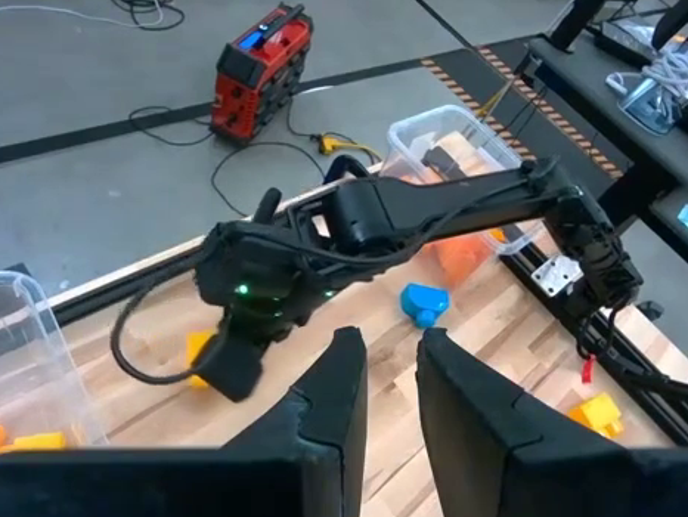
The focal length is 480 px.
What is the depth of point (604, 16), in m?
1.211
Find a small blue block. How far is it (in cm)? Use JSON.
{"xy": [425, 300], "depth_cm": 68.7}
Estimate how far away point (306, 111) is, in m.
2.215
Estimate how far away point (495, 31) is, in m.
3.360
